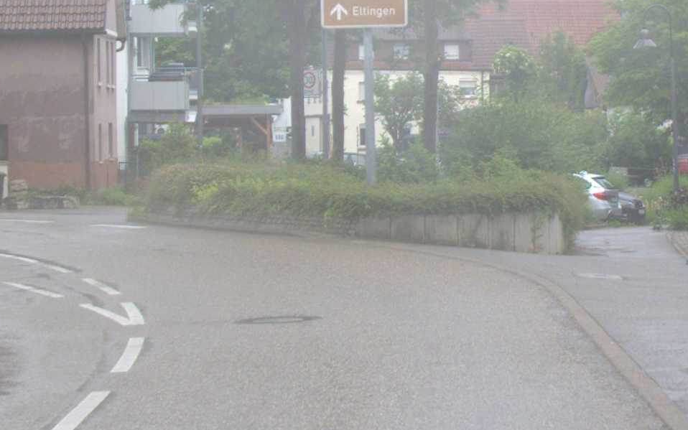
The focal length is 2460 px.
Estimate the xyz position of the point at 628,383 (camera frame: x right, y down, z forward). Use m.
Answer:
(1.79, 1.05, 15.46)

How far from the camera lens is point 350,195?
36751mm

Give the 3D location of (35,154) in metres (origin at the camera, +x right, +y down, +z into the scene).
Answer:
(-9.03, -1.75, 72.17)

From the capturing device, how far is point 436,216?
3576 centimetres

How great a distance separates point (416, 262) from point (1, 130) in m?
34.0

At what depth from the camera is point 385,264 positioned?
29.2 meters

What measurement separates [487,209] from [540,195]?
0.99 m

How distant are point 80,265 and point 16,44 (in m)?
42.2

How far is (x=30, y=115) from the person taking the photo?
7218cm

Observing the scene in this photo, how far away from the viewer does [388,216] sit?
35719mm

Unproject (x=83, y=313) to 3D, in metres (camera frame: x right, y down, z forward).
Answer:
(-2.43, 0.91, 23.04)

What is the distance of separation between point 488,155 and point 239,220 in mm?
4212

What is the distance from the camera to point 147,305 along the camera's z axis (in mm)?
23878

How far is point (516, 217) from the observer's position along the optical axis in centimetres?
3632

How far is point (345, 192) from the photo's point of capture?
3708cm

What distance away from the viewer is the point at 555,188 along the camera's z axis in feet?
121

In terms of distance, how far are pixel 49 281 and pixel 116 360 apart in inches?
391
